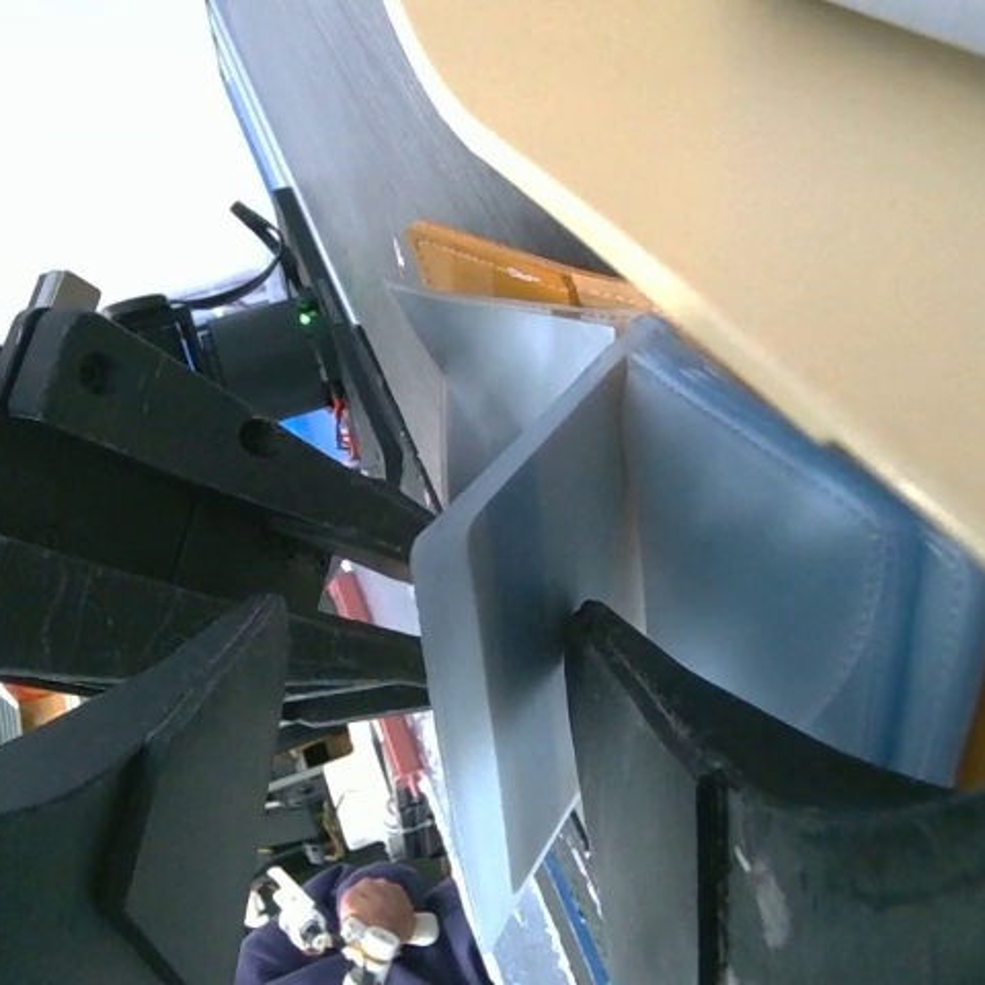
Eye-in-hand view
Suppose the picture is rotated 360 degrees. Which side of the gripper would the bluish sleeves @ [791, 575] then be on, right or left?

right

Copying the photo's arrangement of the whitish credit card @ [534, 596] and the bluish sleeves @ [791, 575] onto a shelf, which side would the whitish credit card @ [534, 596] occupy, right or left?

left

